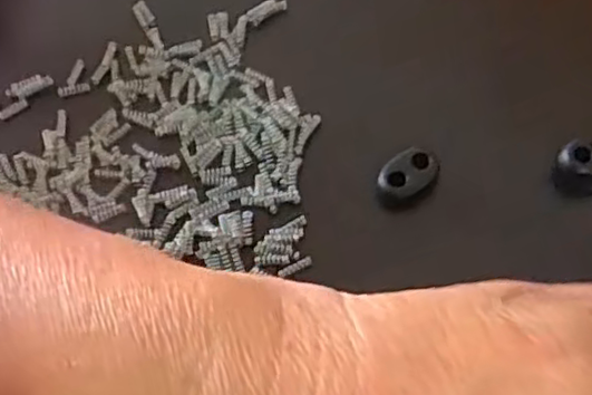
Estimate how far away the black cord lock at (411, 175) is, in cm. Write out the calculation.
Endpoints: (378, 193), (436, 158)
Physical size ≈ 2.2 cm
Size in the image = √((436 − 378)² + (193 − 158)²) = 68 px
Focal length ≈ 730 px
Distance = focal length × physical size / size in the image = 730 × 2.2 / 68 = 23.6 cm
